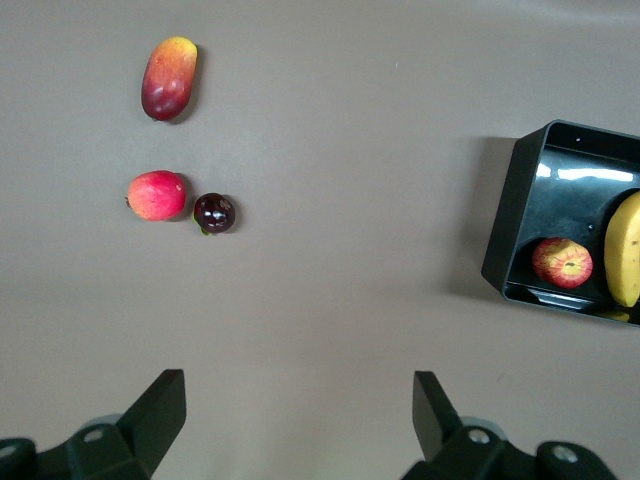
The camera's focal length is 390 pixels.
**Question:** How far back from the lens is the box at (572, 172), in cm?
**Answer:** About 59.3cm

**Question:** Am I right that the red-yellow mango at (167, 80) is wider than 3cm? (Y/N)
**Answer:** Y

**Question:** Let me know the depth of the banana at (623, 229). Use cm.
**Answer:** About 56.7cm

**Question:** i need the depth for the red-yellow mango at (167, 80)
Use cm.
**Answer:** About 53.9cm

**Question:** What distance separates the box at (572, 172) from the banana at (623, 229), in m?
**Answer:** About 0.110m

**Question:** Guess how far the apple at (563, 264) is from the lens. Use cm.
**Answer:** About 54.5cm

